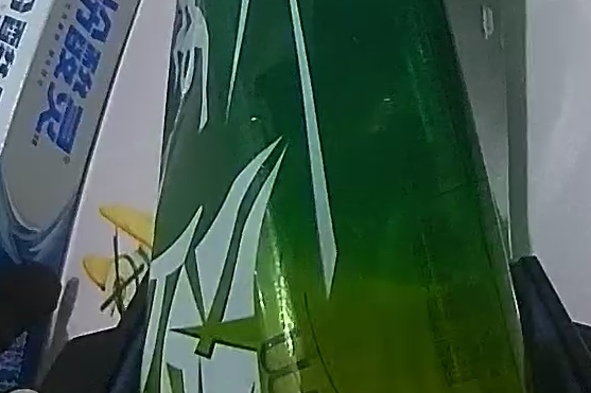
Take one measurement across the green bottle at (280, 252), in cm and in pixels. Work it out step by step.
Real size ≈ 4.9 cm
Opposite edges: (157, 245), (507, 267)
Apparent size = √((507 - 157)² + (267 - 245)²) = 351 px
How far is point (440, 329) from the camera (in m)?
0.08
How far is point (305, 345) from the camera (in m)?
0.08
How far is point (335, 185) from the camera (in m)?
0.08
